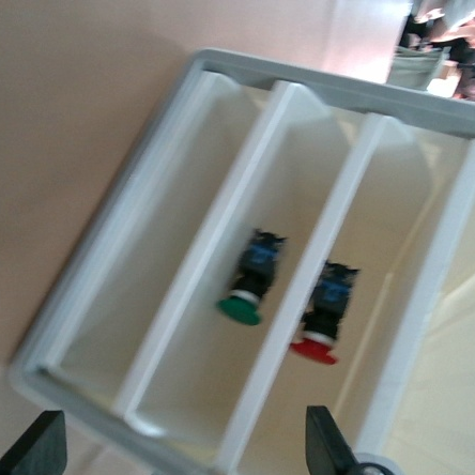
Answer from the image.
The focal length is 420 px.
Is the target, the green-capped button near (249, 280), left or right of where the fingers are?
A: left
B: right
B
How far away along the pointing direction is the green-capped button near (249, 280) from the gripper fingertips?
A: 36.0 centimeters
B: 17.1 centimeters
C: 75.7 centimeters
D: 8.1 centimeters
B
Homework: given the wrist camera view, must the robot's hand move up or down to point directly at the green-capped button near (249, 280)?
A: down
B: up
B
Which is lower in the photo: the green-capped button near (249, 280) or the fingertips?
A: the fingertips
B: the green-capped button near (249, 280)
A
